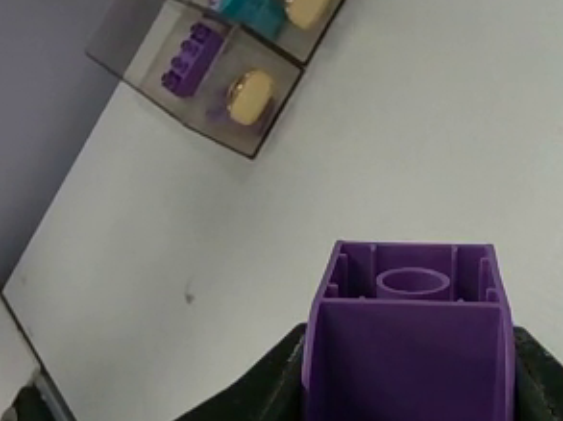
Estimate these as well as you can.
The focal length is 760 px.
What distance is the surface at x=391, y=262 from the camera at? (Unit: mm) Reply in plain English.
The camera sees the surface at x=391, y=262 at a depth of 151 mm.
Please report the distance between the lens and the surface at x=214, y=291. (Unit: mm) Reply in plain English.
In camera coordinates, the surface at x=214, y=291 has a depth of 549 mm.
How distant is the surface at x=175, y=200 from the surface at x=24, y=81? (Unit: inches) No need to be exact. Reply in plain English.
The 3D distance between the surface at x=24, y=81 and the surface at x=175, y=200 comes to 10 in.
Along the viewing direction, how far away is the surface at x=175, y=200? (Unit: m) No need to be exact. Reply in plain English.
In this image, the depth of the surface at x=175, y=200 is roughly 0.63 m.
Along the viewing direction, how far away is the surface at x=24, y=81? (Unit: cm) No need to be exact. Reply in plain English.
Along the camera's viewing axis, the surface at x=24, y=81 is 78 cm out.
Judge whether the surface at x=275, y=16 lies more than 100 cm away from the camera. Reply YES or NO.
NO.
